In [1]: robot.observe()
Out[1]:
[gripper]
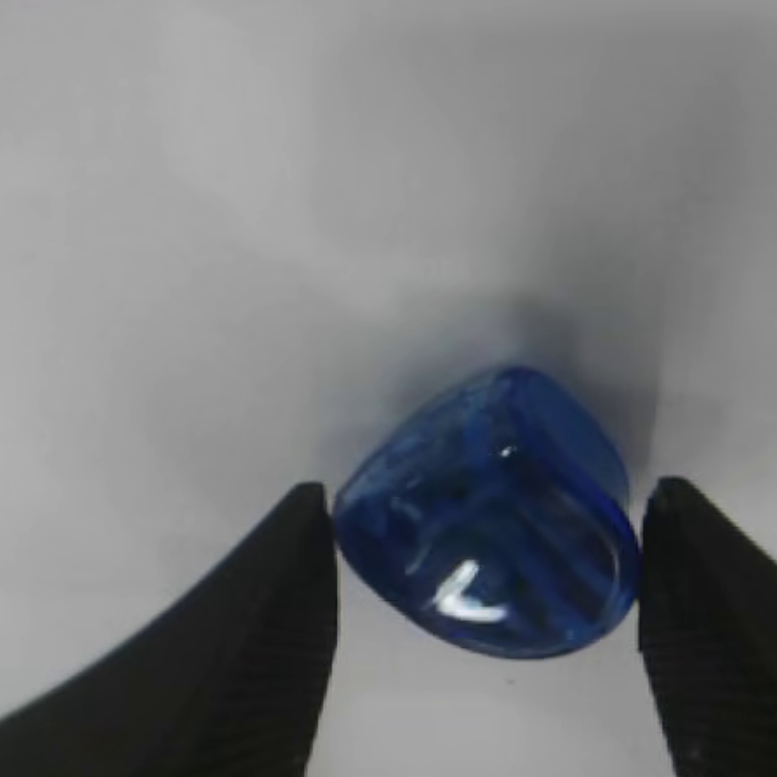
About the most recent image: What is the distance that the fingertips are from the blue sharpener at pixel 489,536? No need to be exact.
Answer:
Estimated at 6 millimetres.
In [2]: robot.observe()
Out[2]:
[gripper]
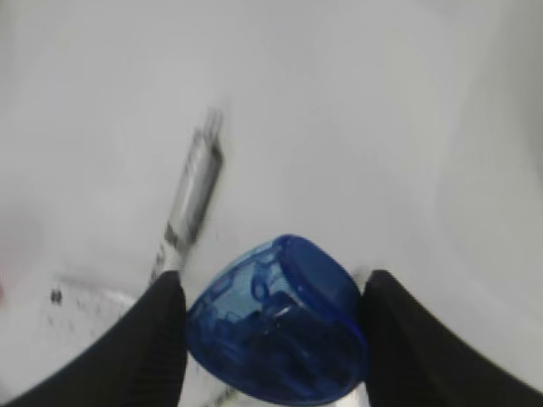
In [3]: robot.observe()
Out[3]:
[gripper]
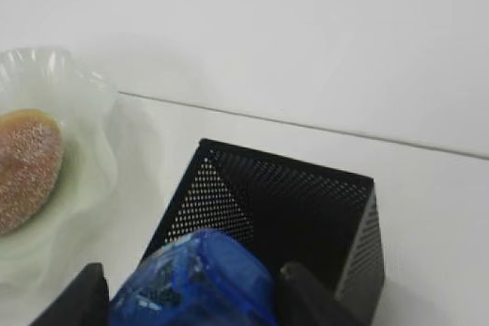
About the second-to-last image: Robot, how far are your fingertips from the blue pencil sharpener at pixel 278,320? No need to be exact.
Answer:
Around 19 millimetres to the blue pencil sharpener at pixel 278,320.
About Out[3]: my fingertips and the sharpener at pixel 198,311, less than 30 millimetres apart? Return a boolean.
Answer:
true
